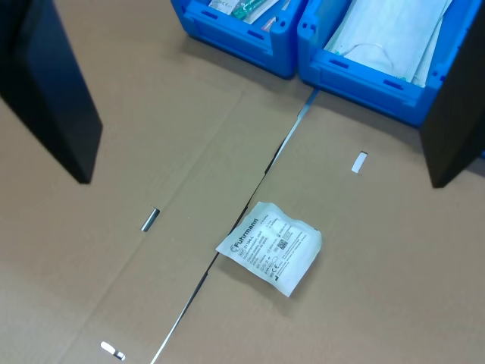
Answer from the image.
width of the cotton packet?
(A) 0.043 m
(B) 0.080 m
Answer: (B) 0.080 m
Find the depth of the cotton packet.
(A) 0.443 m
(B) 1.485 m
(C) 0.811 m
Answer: (A) 0.443 m
